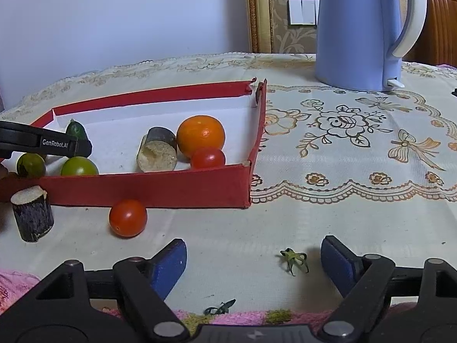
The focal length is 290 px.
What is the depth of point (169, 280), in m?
0.109
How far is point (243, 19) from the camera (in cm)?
90.4
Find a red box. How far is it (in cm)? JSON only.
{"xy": [112, 118], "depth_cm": 35.3}
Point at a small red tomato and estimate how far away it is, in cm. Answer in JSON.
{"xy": [127, 216], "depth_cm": 17.3}
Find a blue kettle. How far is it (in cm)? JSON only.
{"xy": [364, 41], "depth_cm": 36.3}
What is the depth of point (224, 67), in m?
0.550
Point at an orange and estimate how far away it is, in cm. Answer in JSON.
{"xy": [200, 130], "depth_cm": 23.8}
